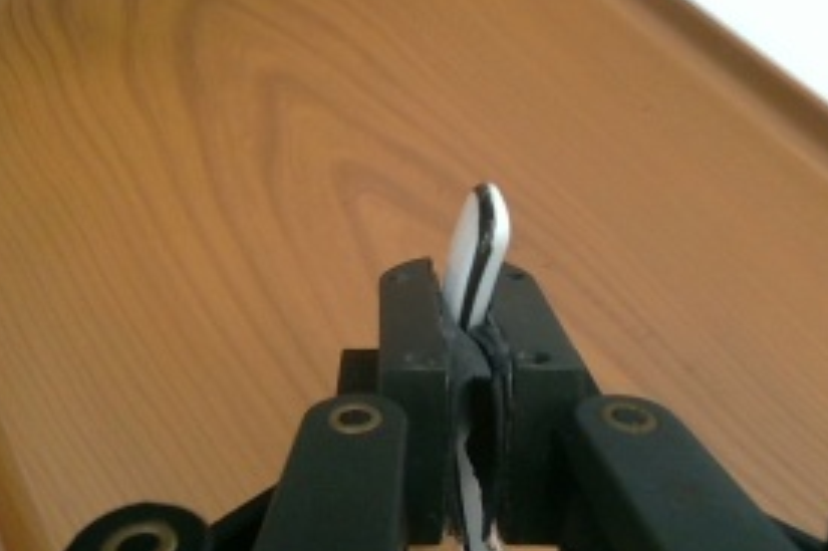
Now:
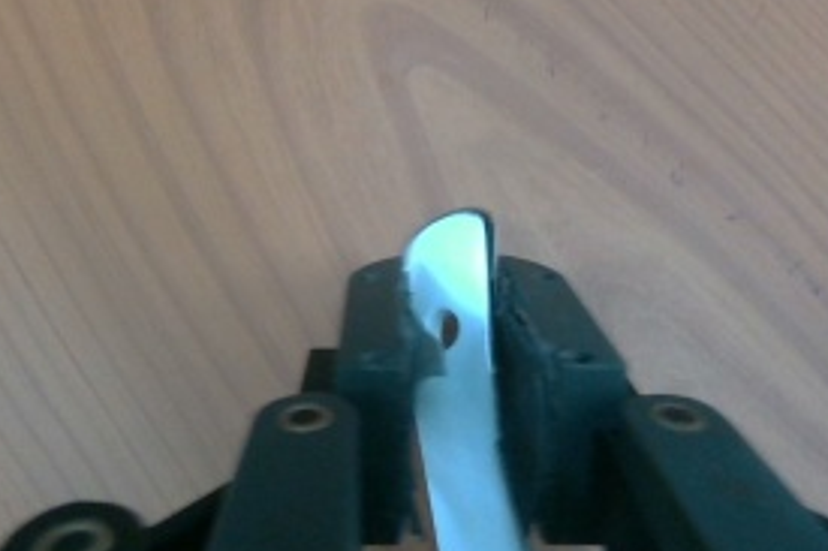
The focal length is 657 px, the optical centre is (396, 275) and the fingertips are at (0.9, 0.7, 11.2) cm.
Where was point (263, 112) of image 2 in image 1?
[273, 225]
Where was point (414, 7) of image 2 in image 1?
[360, 160]
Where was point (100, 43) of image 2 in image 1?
[179, 192]
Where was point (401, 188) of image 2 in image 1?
[355, 265]
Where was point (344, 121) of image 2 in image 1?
[321, 227]
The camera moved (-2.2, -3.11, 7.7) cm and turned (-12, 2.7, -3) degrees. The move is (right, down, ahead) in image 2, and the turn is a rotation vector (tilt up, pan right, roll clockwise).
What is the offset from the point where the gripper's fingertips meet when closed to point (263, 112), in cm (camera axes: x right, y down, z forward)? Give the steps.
Same point in image 1: (273, 225)
Lens distortion: small
Corrected for the turn = (273, 225) rotated by (12, -2.7, 3) degrees = (242, 73)
Disparity in y = 73 - 112 = -39 px
Pixels from centre = 73 - 275 = -202 px
Depth = (focal length * move down - pixels from centre * move ahead) / disparity = (657 * (-3.11) - (-202) * 7.7) / (-39) = (-2043.27 - (-1555.4)) / (-39) = -487.87 / (-39) = 12.5 cm
Right of the camera = (x - centre x) * depth / focal length = (263 - 396) * 12.5 / 657 = -2.5 cm
Down from the camera = (y - centre y) * depth / focal length = (112 - 275) * 12.5 / 657 = -3.1 cm
Offset = (right, down, depth) - fingertips = (-2.5, -3.1, 12.5) - (0.9, 0.7, 11.2) = (-3.4, -3.8, 1.3) cm
Is that point where the fingertips would close? no
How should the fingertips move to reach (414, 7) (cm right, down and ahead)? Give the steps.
Same point in image 1: (360, 160)
Lens distortion: small
Corrected for the turn = (360, 160) rotated by (12, -2.7, 3) degrees = (336, 7)
Disparity in x = 336 - 414 = -78 px
Pixels from centre = 336 - 396 = -60 px
Depth = (focal length * move right - pixels from centre * move ahead) / disparity = (657 * (-2.2) - (-60) * 7.7) / (-78) = (-1445.4 - (-462)) / (-78) = -983.4 / (-78) = 12.6 cm
Right of the camera = (x - centre x) * depth / focal length = (414 - 396) * 12.6 / 657 = 0.3 cm
Down from the camera = (y - centre y) * depth / focal length = (7 - 275) * 12.6 / 657 = -5.1 cm
Offset = (right, down, depth) - fingertips = (0.3, -5.1, 12.6) - (0.9, 0.7, 11.2) = (-0.6, -5.8, 1.4) cm
Is that point where the fingertips would close? no
